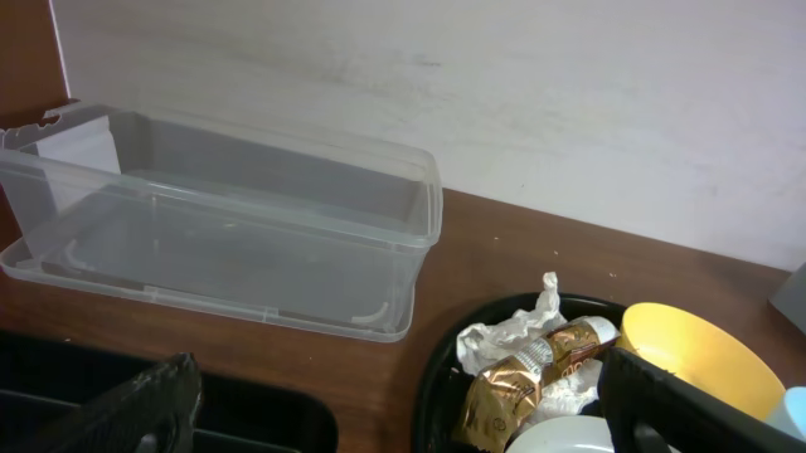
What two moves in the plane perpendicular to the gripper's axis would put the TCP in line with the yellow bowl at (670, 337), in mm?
244 to the right, 183 down
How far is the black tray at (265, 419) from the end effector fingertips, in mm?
175
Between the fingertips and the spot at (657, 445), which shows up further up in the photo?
the fingertips
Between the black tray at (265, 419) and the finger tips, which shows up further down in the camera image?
the black tray at (265, 419)
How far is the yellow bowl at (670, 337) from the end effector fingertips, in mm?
376
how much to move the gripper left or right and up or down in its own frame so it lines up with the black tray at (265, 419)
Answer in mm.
79 to the left, 128 down
